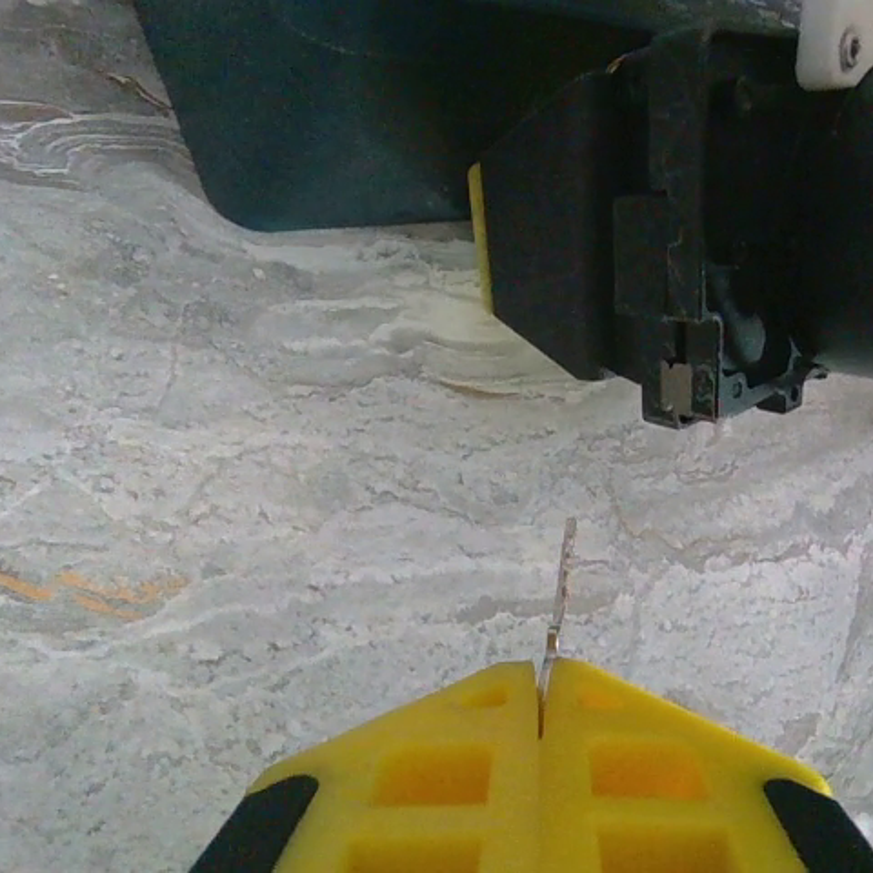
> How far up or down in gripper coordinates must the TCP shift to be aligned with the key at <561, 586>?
Go 39 mm down.
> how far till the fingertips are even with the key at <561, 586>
The key at <561, 586> is 73 mm ahead.
